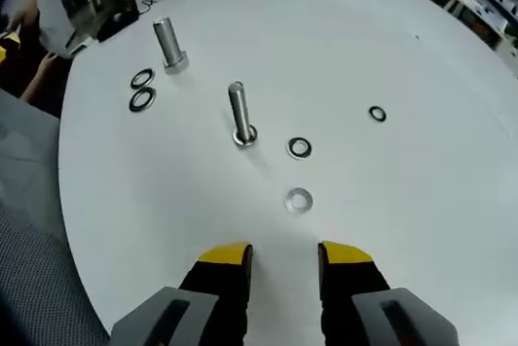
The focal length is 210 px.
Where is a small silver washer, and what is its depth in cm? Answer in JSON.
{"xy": [299, 202], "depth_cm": 14.4}
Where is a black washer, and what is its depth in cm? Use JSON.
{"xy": [141, 91], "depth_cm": 19.4}
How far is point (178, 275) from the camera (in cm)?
11.6
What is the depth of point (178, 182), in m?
0.148
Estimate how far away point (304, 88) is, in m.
0.194
